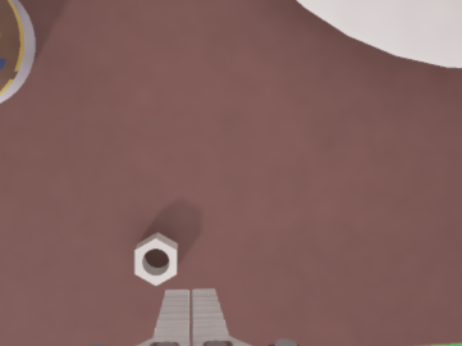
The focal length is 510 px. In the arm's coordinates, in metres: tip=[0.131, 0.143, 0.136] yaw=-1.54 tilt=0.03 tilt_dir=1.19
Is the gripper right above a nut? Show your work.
Nut: pixel (150, 271)
Where the gripper would land: (195, 226)
Gap right in the picture ≈ -0.022 m
Gap up in the picture ≈ -0.019 m
Picture right, in the arm's axes = (cos(yaw), sin(yaw)) = (cos(-1.54), sin(-1.54)) = (0.031, -1.000)
Picture up, in the arm's axes = (-sin(yaw), cos(yaw)) = (1.000, 0.031)
Move = gap right × picture right + gap up × picture up = -0.022 × (0.031, -1.000) + (-0.019) × (1.000, 0.031) = (-0.020, 0.021) m
Target = tip + move = (0.131, 0.143) + (-0.020, 0.021) = (0.111, 0.164) m
Length of the move = √((-0.020)² + 0.021²) = 0.029 m
Lined up (within 0.02 m)? 0.029 ≥ 0.02, so no
